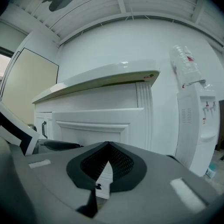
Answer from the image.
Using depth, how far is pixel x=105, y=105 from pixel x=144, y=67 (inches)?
Approx. 7.0 inches.
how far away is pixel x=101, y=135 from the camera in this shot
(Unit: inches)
Approx. 5.7 inches.
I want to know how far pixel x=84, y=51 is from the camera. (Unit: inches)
Approx. 33.9 inches.
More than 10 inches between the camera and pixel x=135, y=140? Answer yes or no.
No.
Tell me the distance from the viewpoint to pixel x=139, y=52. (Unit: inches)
Approx. 23.5 inches.
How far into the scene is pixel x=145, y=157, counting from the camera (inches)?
Approx. 2.4 inches.
